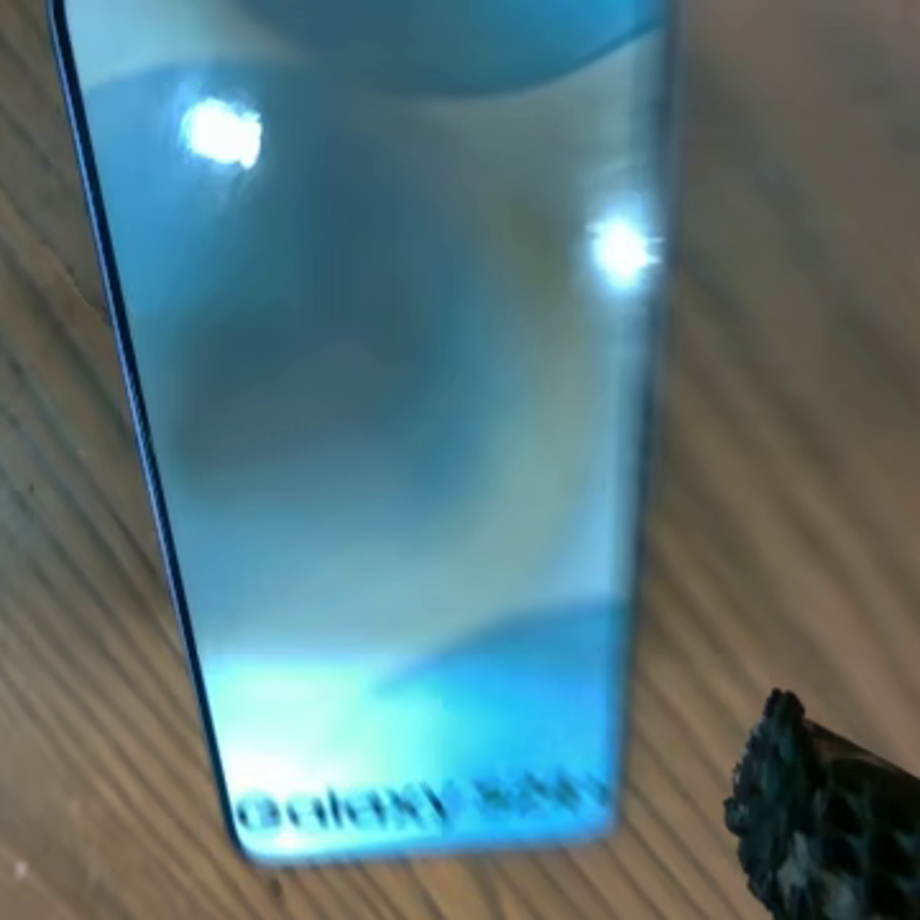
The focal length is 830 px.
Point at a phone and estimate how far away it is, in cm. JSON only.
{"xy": [374, 167], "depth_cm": 10.9}
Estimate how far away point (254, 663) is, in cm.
14.3
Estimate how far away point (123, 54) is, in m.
0.103
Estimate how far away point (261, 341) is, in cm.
11.9
